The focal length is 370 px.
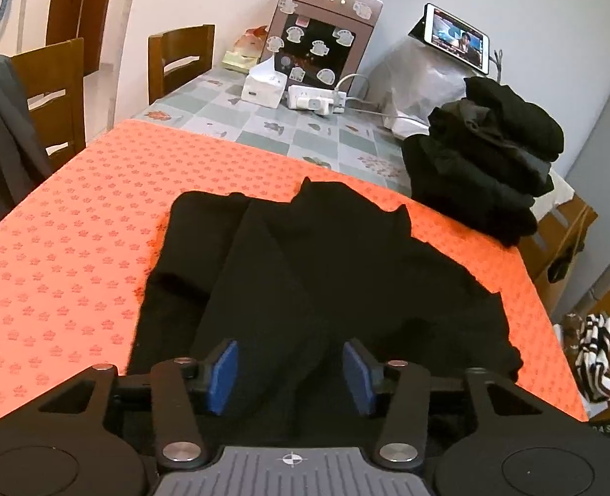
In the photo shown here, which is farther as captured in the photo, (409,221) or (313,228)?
(409,221)

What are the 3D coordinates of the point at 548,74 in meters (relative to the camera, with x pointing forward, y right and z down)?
(1.077, 0.939, -0.669)

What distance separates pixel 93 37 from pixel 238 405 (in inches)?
148.25

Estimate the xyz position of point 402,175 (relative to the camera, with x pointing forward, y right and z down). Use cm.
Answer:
(77.6, 21.3, -15.8)

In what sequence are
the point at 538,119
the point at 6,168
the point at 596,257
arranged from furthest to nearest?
the point at 596,257
the point at 538,119
the point at 6,168

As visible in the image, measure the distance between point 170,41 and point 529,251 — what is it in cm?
129.1

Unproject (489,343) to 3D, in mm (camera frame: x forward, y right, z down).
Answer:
(373, 210, 106)

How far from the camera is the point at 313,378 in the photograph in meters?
0.303

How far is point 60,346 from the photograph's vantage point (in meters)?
0.247

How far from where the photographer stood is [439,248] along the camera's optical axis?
22.66 inches

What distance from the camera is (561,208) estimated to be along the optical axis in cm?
106.6

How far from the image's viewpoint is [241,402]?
246 mm

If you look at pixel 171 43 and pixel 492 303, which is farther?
pixel 171 43

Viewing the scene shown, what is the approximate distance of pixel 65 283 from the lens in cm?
29.5

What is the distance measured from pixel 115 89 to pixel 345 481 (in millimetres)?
1522

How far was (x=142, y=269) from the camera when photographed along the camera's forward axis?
0.344 metres

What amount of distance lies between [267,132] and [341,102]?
347mm

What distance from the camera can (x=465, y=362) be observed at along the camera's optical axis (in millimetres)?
350

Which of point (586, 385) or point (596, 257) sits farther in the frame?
point (596, 257)

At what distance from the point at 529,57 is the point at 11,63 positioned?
152.7 centimetres

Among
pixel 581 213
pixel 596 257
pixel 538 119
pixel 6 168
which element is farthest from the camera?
pixel 596 257

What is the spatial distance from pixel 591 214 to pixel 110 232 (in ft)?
4.128

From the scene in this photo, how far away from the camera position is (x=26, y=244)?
0.307 metres
